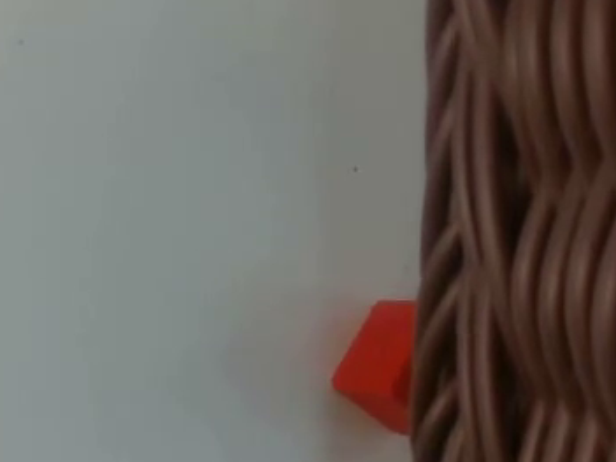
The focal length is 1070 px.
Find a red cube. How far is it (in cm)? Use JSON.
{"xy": [379, 366], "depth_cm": 30.2}
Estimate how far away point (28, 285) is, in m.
0.284
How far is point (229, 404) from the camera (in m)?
0.306
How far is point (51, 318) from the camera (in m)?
0.286
